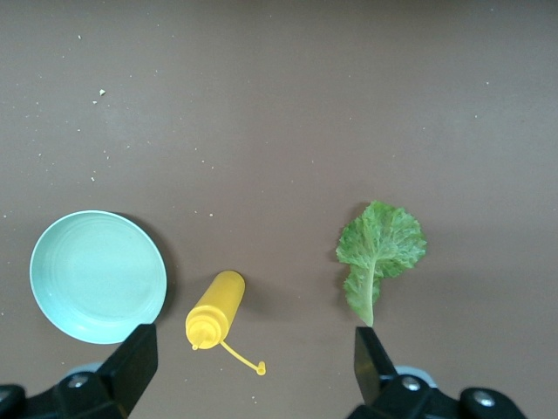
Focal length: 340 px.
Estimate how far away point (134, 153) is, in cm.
47.9
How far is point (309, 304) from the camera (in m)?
0.51
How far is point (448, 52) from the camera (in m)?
0.45
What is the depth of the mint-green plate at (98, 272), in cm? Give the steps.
Physical span ≈ 19.4 cm
Edge pixels: (42, 310), (152, 241)
Apparent span = √((152 − 42)² + (310 − 241)²) = 130 px
Depth = focal length × physical span ÷ apparent span = 340 × 19.4 ÷ 130 = 50.7 cm
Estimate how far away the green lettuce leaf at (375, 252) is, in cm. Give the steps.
Physical span ≈ 14.2 cm
Edge pixels: (346, 293), (405, 212)
Apparent span = √((405 − 346)² + (293 − 212)²) = 100 px
Depth = focal length × physical span ÷ apparent span = 340 × 14.2 ÷ 100 = 48.3 cm
